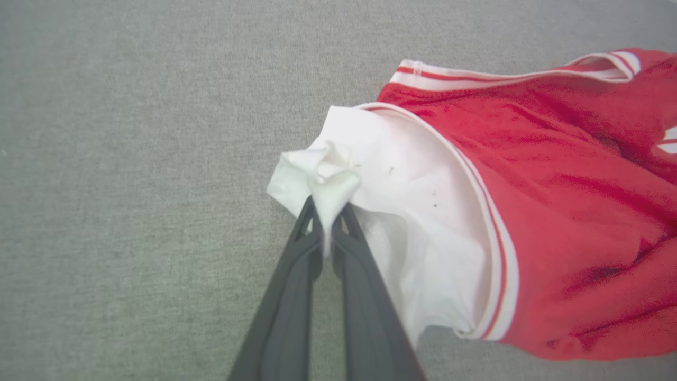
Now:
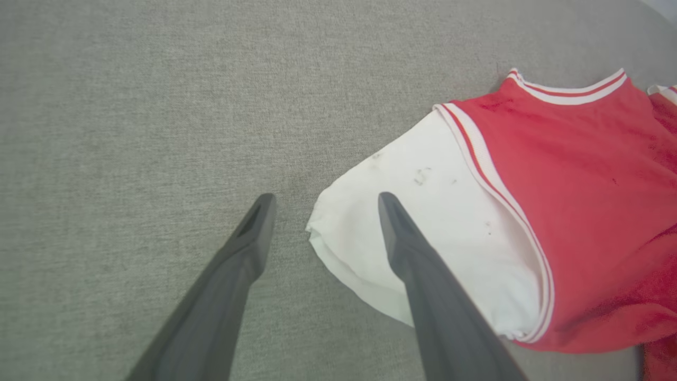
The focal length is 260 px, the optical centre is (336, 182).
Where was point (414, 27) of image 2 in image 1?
[412, 31]
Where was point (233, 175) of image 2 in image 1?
[235, 170]
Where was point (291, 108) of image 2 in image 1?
[291, 108]
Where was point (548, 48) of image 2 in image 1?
[553, 44]
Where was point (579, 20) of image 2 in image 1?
[587, 16]
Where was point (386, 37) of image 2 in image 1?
[384, 42]
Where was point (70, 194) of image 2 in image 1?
[89, 189]
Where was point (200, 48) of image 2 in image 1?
[210, 61]
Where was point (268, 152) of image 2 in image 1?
[269, 148]
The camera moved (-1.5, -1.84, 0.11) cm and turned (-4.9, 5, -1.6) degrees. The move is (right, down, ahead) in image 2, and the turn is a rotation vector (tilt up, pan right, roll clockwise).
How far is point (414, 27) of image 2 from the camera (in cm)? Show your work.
In image 1: (412, 31)
Lens distortion: small
With the camera's turn undone = (412, 31) rotated by (4.9, -5, 1.6) degrees = (396, 6)
Shift in y = 6 − 27 = -21 px
Pixels from centre = 6 − 182 = -176 px
Depth = (focal length × move down − pixels from centre × move ahead) ÷ shift = (260 × (-1.84) − (-176) × 0.11) ÷ (-21) = (-478.4 − (-19.36)) ÷ (-21) = -459.04 ÷ (-21) = 21.9 cm
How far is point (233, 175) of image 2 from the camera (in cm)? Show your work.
In image 1: (235, 170)
Lens distortion: small
With the camera's turn undone = (235, 170) rotated by (4.9, -5, 1.6) degrees = (208, 143)
Shift in y = 143 − 175 = -32 px
Pixels from centre = 143 − 182 = -39 px
Depth = (focal length × move down − pixels from centre × move ahead) ÷ shift = (260 × (-1.84) − (-39) × 0.11) ÷ (-32) = (-478.4 − (-4.29)) ÷ (-32) = -474.11 ÷ (-32) = 14.8 cm
